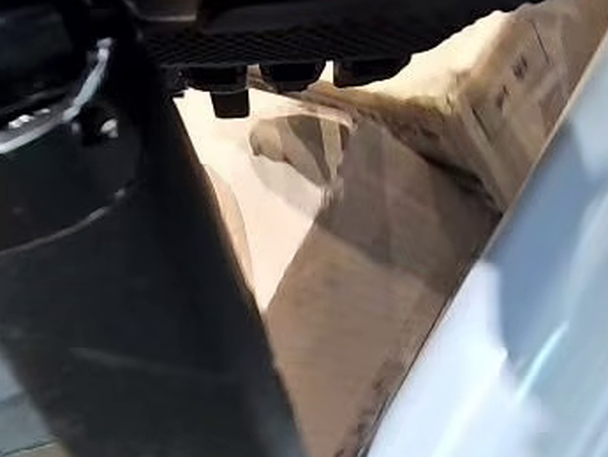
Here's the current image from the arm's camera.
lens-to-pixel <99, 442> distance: 69mm
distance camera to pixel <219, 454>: 73mm
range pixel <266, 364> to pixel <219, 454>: 13mm
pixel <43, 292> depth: 57mm
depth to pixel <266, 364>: 76mm
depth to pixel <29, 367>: 62mm
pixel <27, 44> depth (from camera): 51mm
